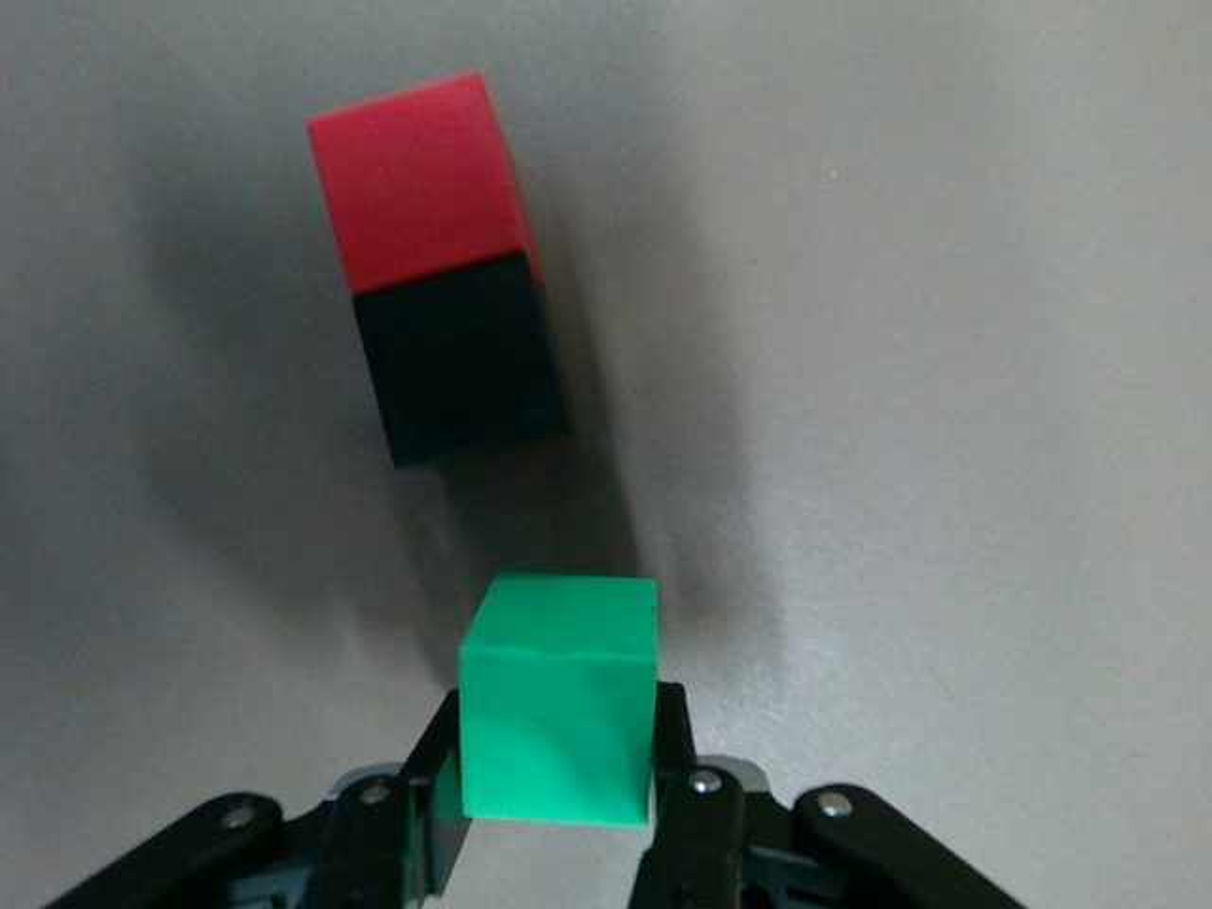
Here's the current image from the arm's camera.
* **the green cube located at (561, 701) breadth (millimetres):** 34
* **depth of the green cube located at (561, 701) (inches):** 5.0
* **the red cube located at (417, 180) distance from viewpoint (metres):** 0.134
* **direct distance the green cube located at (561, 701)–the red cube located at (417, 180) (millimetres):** 97
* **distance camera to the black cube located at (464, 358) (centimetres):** 13.5
